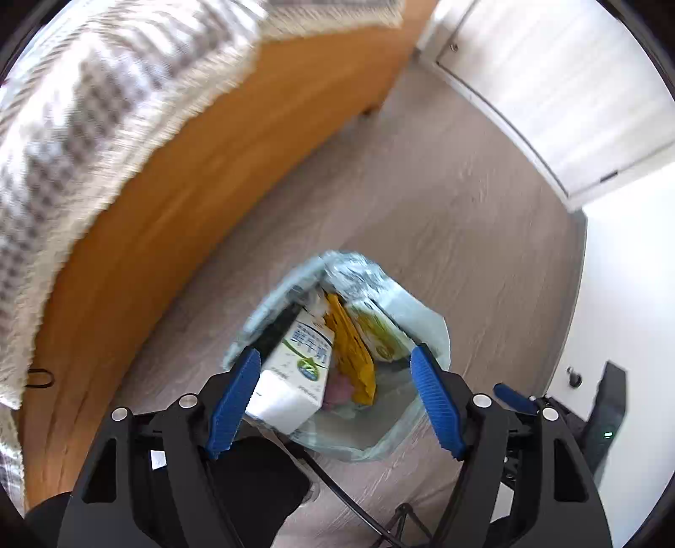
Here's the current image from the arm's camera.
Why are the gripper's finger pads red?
They're blue, not red.
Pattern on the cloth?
Checkered
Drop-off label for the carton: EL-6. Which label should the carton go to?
The carton should go to EL-6.
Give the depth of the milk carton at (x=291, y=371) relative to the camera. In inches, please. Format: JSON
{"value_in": 10.8}
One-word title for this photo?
Trash
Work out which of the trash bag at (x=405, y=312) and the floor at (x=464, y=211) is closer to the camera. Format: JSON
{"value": "trash bag"}
